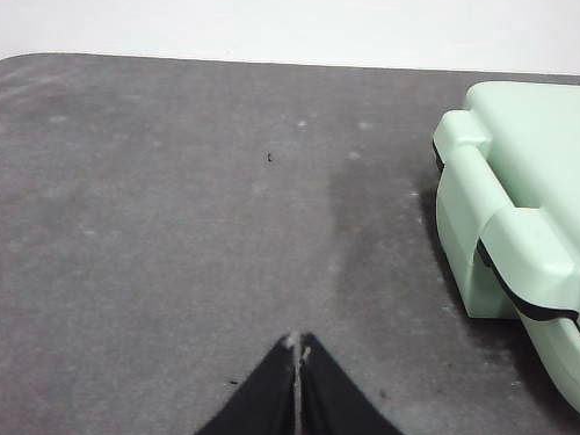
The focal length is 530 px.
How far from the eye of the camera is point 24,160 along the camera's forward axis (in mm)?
444

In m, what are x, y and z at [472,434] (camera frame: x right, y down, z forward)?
(0.083, 0.099, 0.237)

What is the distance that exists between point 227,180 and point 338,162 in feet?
0.326

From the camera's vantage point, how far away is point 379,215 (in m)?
0.390

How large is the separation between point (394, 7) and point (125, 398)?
57.6cm

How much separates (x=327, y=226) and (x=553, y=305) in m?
0.183

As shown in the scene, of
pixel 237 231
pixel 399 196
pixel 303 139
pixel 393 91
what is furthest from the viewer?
pixel 393 91

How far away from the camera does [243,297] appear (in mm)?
311

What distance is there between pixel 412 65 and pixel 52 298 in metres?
0.551

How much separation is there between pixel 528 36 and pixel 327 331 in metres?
0.563

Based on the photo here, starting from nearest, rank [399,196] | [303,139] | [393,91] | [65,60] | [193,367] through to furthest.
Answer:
1. [193,367]
2. [399,196]
3. [303,139]
4. [393,91]
5. [65,60]

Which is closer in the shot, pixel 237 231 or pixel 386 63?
pixel 237 231

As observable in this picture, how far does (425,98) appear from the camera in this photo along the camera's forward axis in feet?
1.973

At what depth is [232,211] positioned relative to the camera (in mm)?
389

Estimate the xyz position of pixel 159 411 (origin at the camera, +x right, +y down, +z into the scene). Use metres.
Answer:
(-0.060, 0.090, 0.244)

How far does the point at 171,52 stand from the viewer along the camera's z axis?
69.2 cm

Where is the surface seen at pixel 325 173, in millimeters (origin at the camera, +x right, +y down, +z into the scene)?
(30, -37, 443)

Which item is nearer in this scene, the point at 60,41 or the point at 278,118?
the point at 278,118

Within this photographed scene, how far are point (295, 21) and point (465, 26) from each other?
216 mm

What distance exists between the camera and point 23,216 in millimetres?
374

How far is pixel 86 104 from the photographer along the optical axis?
21.81 inches

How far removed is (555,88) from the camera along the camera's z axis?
0.368 meters
